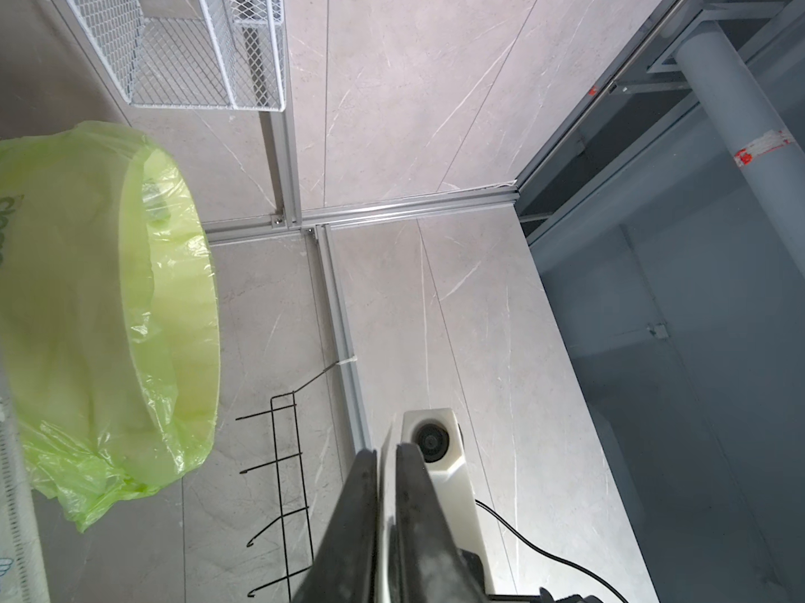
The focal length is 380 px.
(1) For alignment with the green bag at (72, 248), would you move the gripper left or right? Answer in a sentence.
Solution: Pretty sure it's left.
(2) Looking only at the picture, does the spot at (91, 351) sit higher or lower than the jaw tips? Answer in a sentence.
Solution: In the picture, the spot at (91, 351) appears higher than the jaw tips.
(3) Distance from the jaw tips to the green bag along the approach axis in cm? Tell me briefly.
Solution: About 14.0 cm, forward only.
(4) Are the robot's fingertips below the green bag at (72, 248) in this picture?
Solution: Yes.
